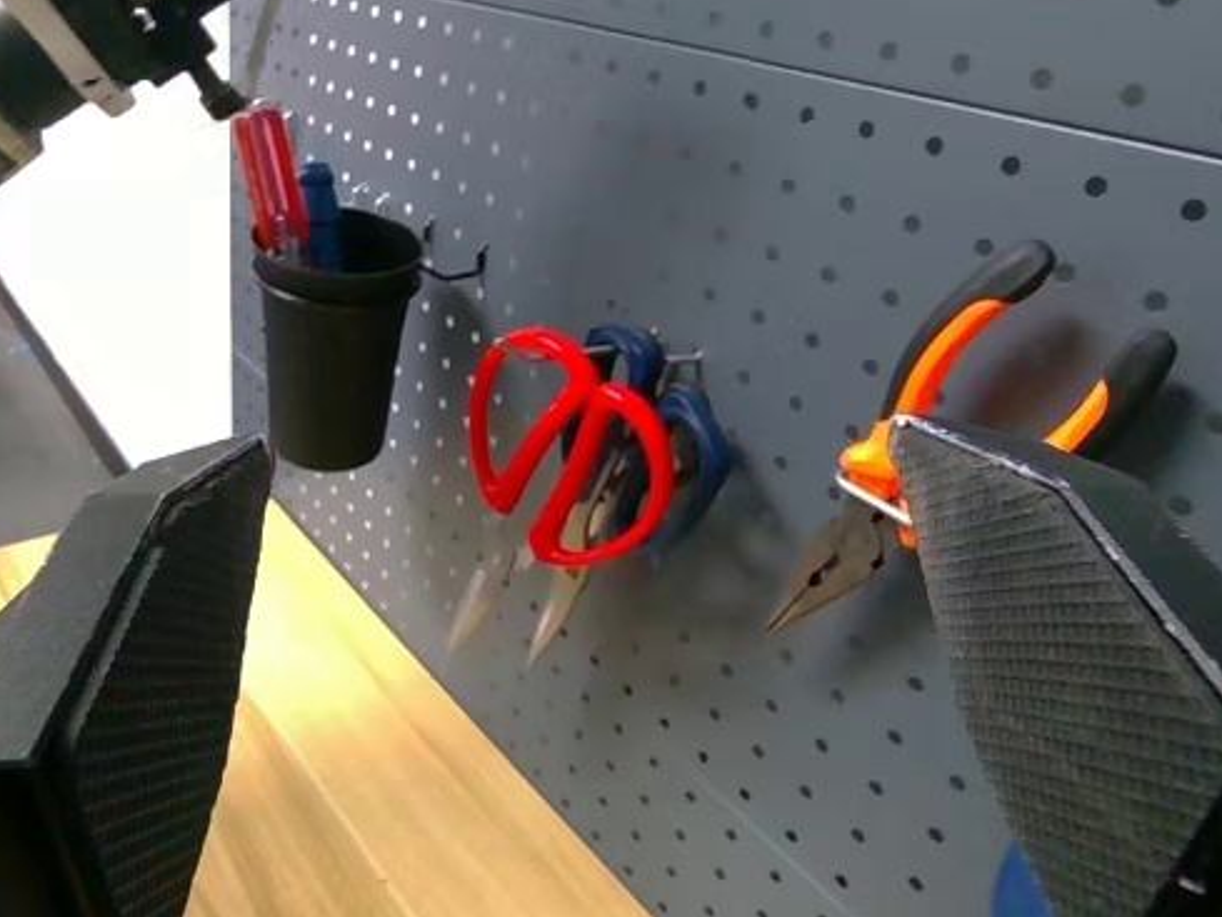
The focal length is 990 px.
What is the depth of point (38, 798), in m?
0.059
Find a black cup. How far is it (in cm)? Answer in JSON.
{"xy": [336, 323], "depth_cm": 46.2}
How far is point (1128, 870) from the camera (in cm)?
6.9
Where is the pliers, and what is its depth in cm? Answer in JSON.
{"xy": [1090, 431], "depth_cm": 26.6}
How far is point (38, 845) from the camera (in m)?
0.061
